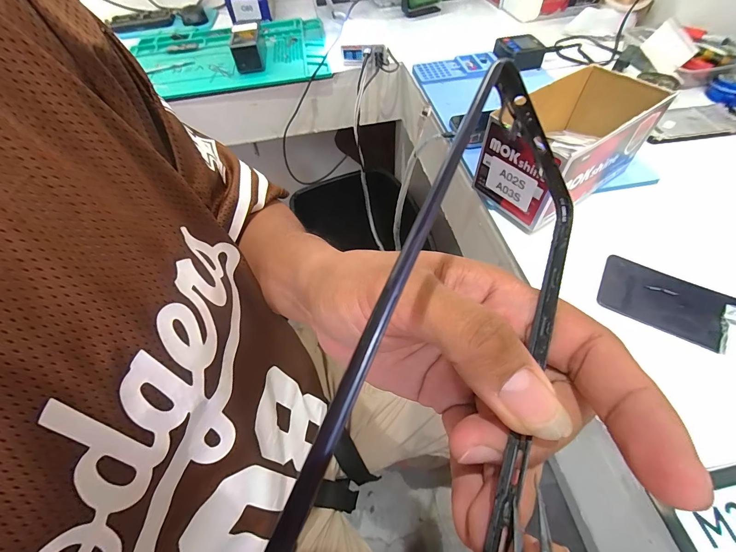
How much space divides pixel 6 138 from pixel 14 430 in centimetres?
11.5

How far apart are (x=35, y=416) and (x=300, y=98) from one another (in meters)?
0.674

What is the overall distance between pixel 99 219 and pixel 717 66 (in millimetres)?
800

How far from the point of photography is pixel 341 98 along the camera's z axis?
0.680 metres

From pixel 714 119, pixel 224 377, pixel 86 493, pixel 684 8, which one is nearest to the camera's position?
pixel 86 493

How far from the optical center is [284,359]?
0.303 metres

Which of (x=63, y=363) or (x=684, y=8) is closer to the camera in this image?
(x=63, y=363)

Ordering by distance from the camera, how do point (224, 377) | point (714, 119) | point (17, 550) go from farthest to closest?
point (714, 119)
point (224, 377)
point (17, 550)

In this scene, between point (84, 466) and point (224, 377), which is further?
point (224, 377)

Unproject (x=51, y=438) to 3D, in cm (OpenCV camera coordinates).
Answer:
(-12.6, 6.5, 13.1)

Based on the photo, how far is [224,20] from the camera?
0.851 meters

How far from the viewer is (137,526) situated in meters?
0.167

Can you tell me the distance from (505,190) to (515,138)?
5.9 cm

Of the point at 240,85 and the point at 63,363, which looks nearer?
the point at 63,363

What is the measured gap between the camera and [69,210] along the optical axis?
0.485 feet

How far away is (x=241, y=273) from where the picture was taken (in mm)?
251

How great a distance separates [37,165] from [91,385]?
9.7 cm

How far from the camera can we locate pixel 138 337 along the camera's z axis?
0.159 meters

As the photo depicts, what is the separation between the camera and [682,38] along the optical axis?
51.6 centimetres

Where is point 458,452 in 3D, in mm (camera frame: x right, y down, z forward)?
(29, 58, 108)

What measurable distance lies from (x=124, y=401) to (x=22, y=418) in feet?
0.118

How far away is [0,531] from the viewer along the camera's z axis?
11.9cm

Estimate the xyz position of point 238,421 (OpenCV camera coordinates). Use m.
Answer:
(-0.087, 0.098, 0.222)
